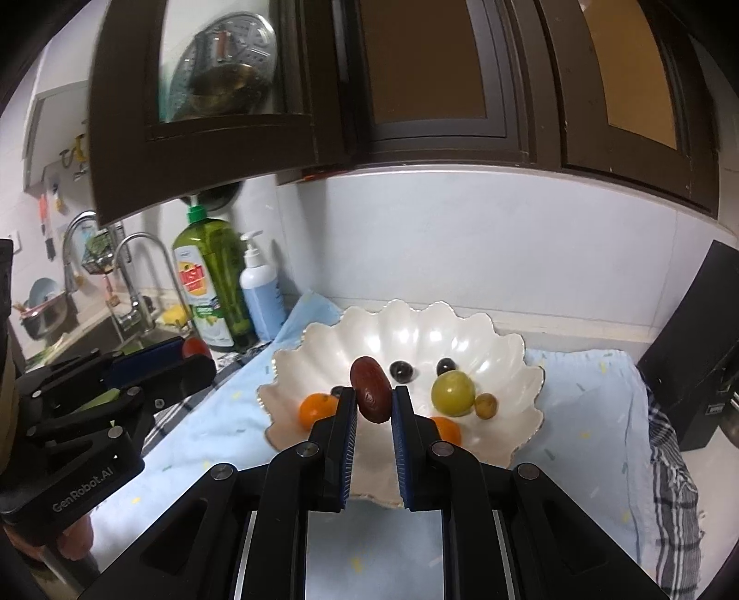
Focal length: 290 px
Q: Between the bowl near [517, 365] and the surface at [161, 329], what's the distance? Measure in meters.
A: ~0.772 meters.
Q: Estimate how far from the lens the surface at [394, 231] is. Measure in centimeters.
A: ~36.9 centimeters.
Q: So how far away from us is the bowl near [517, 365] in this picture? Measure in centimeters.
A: ~27.8 centimeters.
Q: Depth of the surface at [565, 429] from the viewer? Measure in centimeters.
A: ~24.4 centimeters.
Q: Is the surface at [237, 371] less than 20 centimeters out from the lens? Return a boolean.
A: False
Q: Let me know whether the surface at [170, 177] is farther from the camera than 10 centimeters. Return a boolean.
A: True
